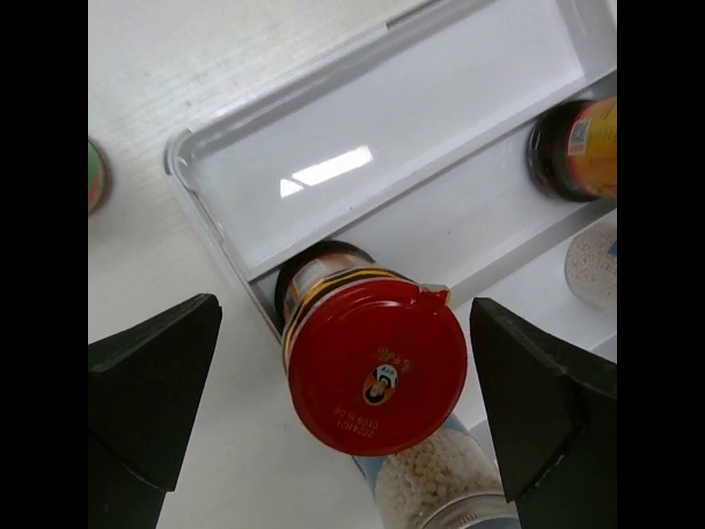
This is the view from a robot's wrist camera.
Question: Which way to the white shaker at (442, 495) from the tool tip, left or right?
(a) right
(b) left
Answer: a

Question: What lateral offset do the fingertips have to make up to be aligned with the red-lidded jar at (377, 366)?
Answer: 0.5 inches right

